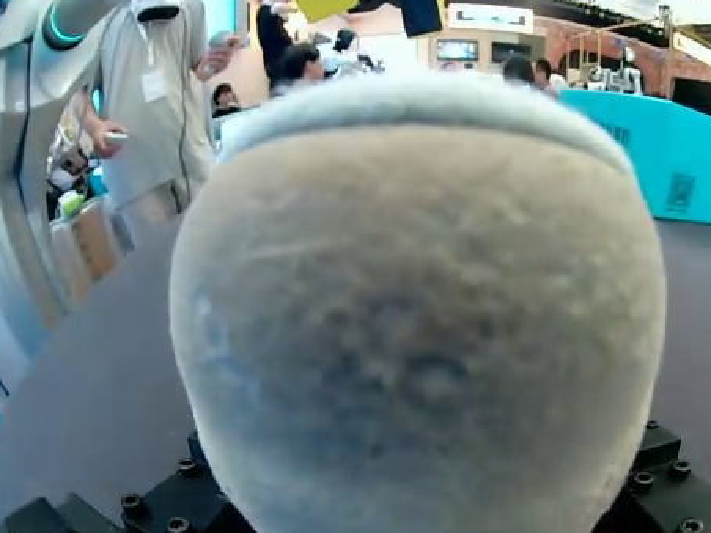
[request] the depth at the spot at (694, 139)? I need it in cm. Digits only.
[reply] 19.5
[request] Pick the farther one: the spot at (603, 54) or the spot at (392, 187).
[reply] spot at (603, 54)
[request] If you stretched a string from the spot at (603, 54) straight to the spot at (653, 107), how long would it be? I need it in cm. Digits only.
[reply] 614.6
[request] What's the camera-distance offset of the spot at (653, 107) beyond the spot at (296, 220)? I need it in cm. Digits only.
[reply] 18.3
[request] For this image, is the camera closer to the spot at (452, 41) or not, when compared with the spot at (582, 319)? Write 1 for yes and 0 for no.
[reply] 0
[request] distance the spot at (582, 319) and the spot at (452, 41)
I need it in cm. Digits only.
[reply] 607.9
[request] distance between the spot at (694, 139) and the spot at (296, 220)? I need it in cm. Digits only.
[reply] 41.7
